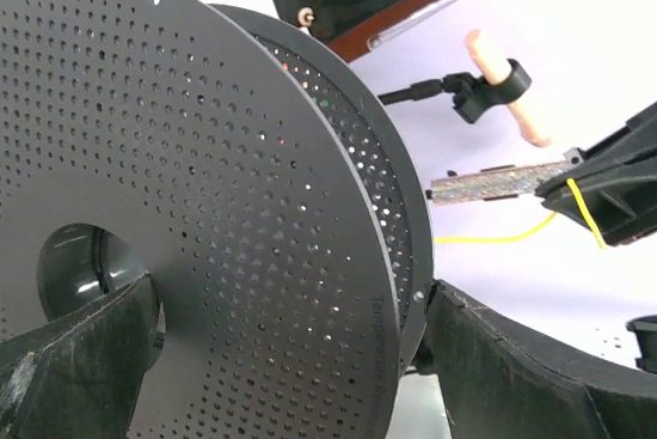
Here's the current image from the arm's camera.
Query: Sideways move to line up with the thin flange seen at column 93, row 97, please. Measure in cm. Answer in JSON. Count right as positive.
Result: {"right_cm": -5.3}
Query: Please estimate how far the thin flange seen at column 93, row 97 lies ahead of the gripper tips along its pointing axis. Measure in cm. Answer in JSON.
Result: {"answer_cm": 2.9}
